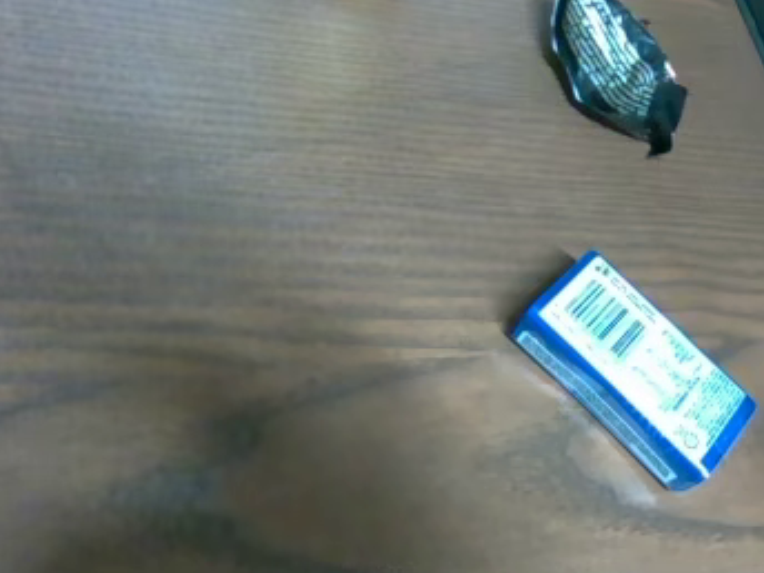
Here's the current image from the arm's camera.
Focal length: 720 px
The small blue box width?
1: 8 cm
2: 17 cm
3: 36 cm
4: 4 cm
4

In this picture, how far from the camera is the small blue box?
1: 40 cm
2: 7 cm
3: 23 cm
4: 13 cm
3

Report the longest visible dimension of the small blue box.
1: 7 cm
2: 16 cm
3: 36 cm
1

